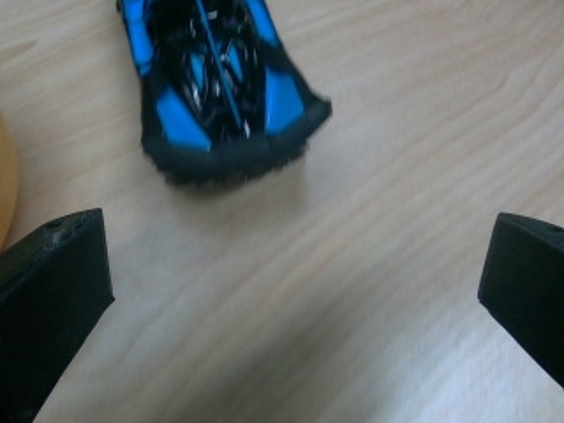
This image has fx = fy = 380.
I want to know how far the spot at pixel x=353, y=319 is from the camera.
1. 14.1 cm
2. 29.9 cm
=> 1
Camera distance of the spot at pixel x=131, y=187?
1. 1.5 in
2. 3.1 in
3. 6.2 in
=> 3
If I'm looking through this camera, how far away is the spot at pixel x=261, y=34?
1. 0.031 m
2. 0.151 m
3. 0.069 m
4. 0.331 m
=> 2
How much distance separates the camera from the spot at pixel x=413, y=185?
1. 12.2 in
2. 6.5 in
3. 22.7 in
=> 2
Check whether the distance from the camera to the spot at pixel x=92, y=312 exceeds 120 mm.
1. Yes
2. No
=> 2
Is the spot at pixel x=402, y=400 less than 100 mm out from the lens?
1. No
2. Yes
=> 1
